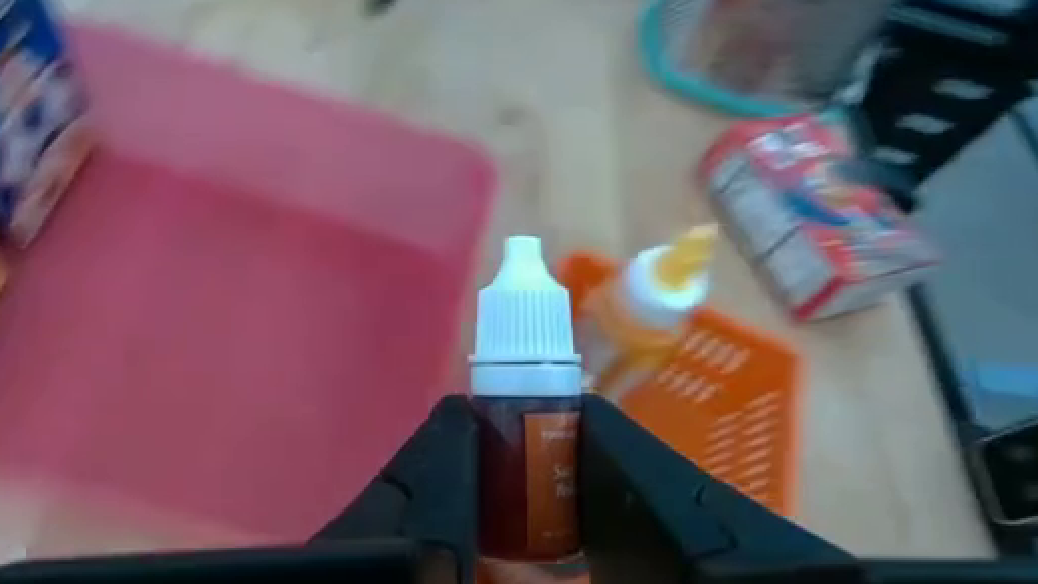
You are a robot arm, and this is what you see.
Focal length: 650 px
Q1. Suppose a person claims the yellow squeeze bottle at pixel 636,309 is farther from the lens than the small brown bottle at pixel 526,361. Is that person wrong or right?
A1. Right.

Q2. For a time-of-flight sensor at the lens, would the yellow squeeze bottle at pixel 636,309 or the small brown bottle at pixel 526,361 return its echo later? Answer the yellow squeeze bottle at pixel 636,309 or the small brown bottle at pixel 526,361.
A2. The yellow squeeze bottle.

